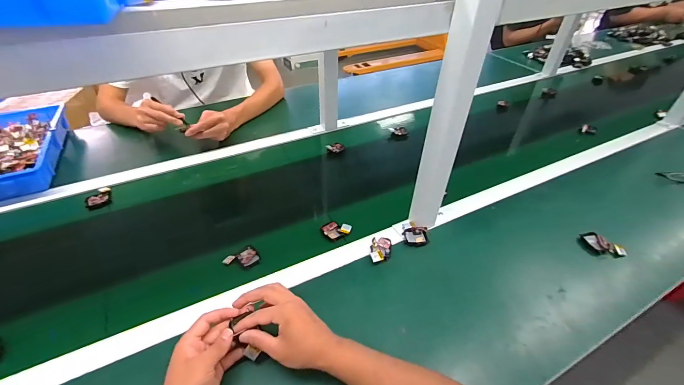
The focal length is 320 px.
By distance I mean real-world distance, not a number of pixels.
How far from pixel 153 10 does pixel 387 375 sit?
44.4 cm

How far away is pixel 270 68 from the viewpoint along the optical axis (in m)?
0.984

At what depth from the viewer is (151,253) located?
124.0 centimetres

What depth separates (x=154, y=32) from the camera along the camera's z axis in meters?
0.288

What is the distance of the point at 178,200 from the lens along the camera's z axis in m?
1.289

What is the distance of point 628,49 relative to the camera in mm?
1302

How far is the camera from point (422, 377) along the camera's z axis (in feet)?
1.231

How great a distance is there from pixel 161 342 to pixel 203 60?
42.5 cm

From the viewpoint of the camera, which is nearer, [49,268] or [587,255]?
[587,255]

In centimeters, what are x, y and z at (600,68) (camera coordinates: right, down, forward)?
(134.4, -64.5, 167.0)

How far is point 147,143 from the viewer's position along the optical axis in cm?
86.4

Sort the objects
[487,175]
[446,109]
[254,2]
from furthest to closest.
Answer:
1. [487,175]
2. [446,109]
3. [254,2]

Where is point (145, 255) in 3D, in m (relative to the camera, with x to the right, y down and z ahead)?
(-0.749, 0.241, 1.227)

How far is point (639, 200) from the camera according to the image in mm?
732

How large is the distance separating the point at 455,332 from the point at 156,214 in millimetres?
1178

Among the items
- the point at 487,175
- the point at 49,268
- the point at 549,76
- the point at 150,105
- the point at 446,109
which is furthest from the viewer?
the point at 487,175

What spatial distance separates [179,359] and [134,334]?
16.9cm

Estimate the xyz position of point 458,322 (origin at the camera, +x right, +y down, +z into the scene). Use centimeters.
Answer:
(18.5, 20.6, 50.8)

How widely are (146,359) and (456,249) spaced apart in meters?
0.541

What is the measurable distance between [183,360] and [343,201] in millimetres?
701

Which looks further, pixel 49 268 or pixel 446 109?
pixel 49 268

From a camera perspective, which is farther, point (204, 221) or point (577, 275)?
point (204, 221)

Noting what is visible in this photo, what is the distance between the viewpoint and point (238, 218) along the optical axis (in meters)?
1.253
